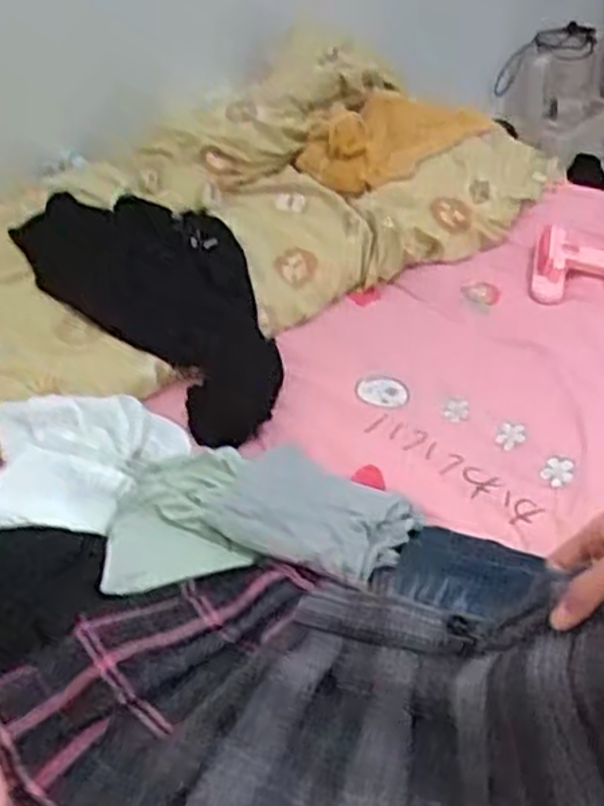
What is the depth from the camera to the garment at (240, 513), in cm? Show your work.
Edges: (110, 527), (420, 517)
True size parallel to the image plane ≈ 39.4 cm
Size in the image = sqrt((420 - 110)^2 + (527 - 517)^2) = 310 px
Focal length ≈ 860 px
Depth = focal length * true size / size in the image = 860 * 39.4 / 310 = 109.3 cm
